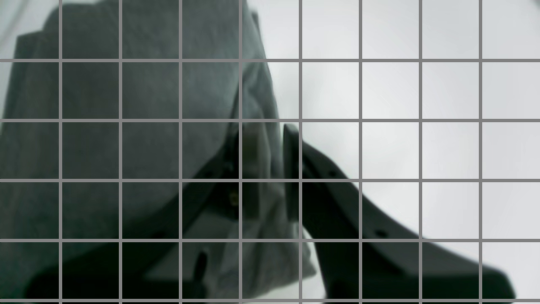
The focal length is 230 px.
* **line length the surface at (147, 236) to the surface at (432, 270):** 6.4 cm.
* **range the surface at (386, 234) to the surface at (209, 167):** 6.2 cm.
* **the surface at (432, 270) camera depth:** 4.7 cm.
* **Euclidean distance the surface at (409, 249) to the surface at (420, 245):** 0.4 cm.
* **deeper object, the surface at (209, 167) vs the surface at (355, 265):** The surface at (209, 167).
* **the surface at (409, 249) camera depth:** 5.2 cm.
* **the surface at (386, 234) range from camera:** 5.7 cm.
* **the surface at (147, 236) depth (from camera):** 5.7 cm.
